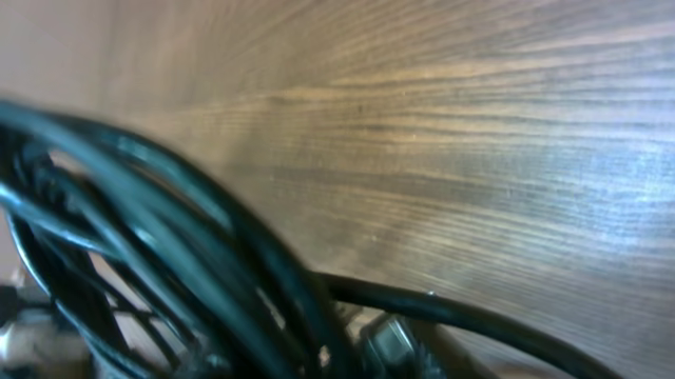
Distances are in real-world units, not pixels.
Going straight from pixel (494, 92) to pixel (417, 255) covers 10.4 cm.
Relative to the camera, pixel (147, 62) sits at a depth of 61.3 cm.
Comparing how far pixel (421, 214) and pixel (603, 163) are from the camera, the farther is pixel (421, 214).
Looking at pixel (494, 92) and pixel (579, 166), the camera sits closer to pixel (579, 166).
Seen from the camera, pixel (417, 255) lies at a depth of 20.9 cm.
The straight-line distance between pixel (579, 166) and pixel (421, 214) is 8.4 cm.
